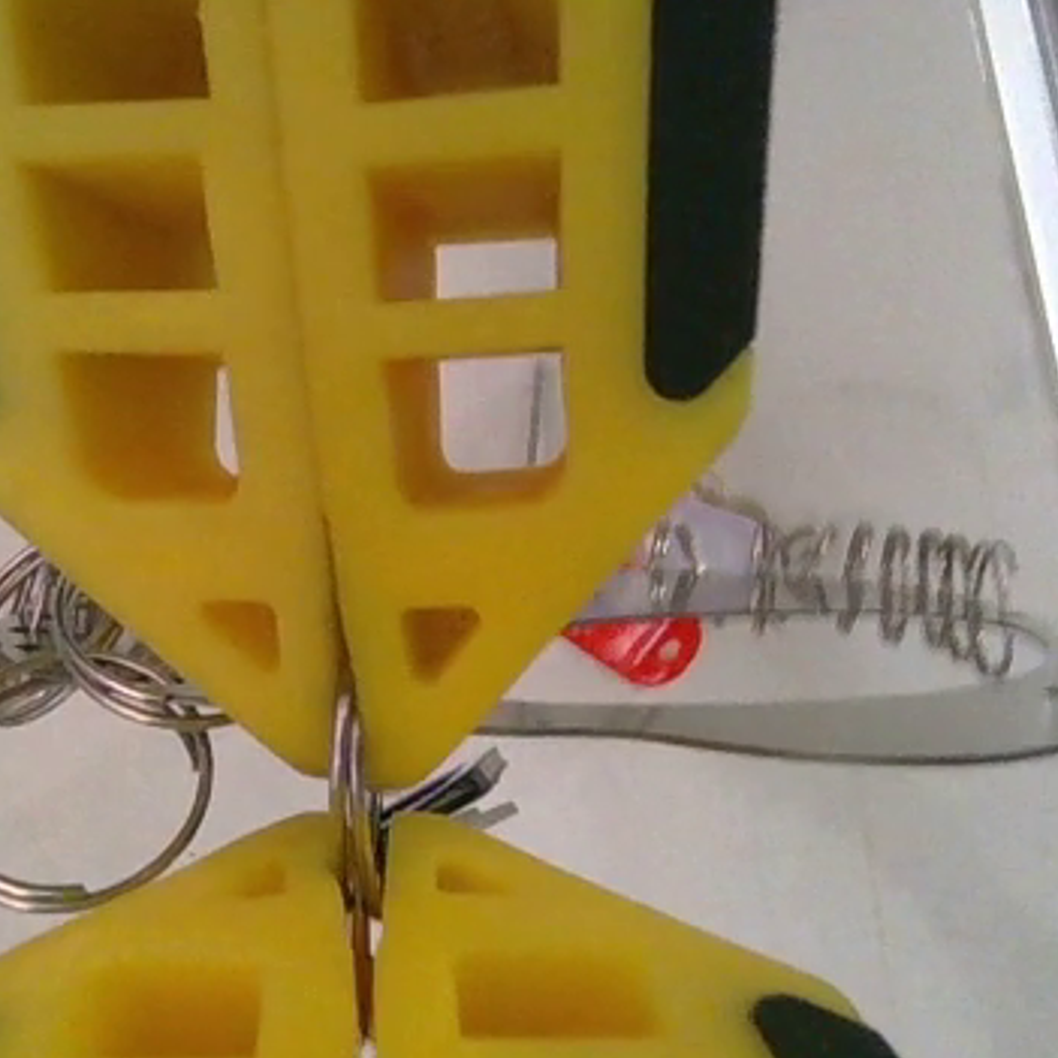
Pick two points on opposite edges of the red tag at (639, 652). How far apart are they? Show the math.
True size ≈ 2.5 cm
Edge pixels: (583, 652), (697, 652)
Apparent size = 697 - 583 = 114 px
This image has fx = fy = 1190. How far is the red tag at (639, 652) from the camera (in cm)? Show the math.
Distance = focal length · true size / apparent size = 1190 · 2.5 / 114 = 26.1 cm
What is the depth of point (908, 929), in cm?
25.4
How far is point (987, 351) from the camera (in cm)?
25.0
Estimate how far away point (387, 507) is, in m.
0.071
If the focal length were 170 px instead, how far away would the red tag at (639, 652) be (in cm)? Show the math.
Distance = focal length · true size / apparent size = 170 · 2.5 / 114 = 3.7 cm
